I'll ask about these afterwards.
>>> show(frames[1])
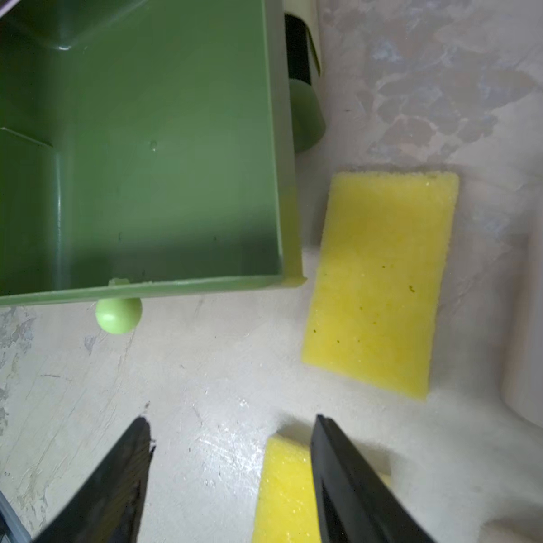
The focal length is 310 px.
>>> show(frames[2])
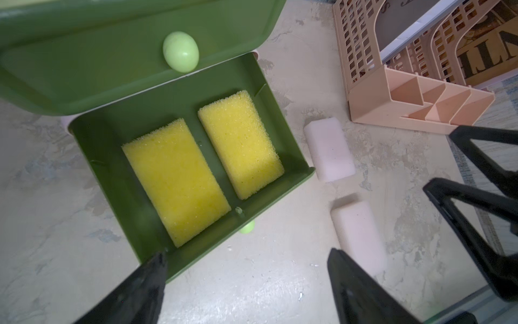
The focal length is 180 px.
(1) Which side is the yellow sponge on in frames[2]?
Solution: left
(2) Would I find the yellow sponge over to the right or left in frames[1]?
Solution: right
